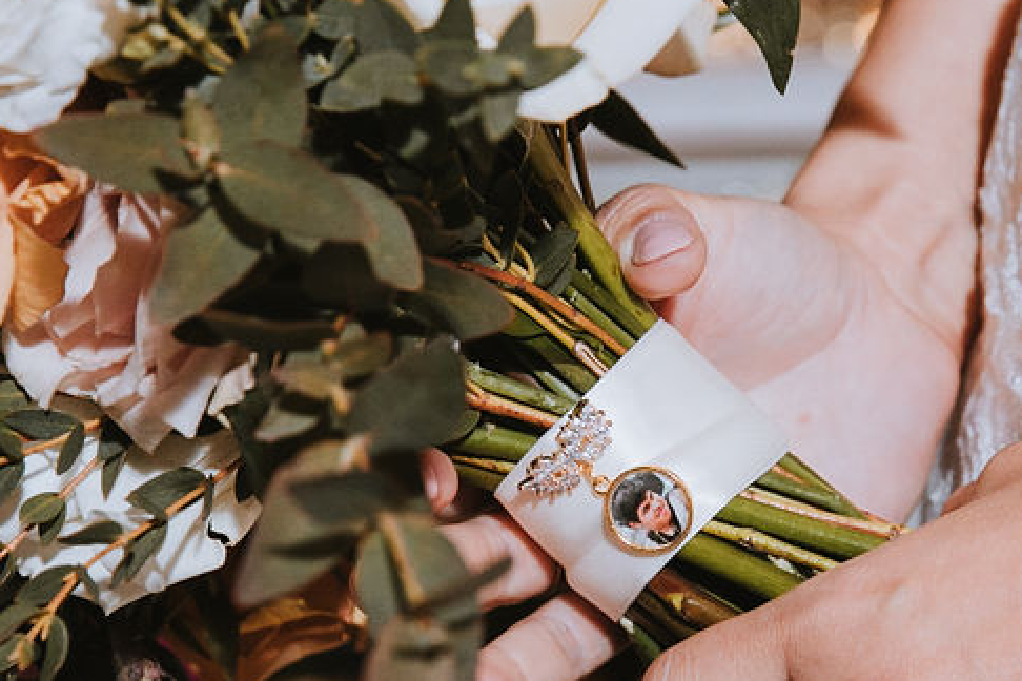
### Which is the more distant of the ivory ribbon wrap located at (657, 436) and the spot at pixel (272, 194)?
the ivory ribbon wrap located at (657, 436)

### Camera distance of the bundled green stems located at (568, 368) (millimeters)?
351 mm

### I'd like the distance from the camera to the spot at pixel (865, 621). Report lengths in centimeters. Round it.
32 cm

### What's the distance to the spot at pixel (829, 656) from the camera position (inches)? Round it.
13 in

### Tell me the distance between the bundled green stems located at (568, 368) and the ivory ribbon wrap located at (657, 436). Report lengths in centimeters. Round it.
2 cm

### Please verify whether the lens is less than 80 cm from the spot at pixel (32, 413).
yes

